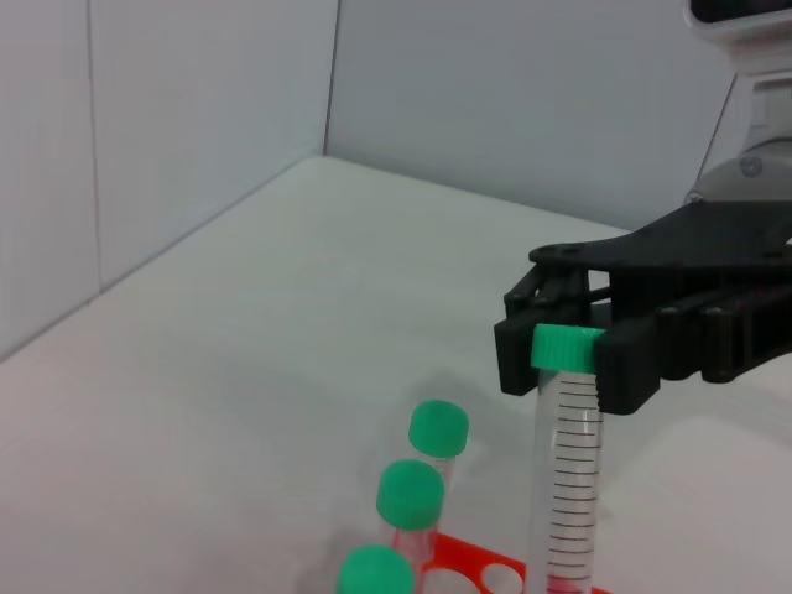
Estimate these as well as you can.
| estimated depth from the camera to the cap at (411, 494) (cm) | 23.5 |
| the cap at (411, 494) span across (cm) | 2.0 |
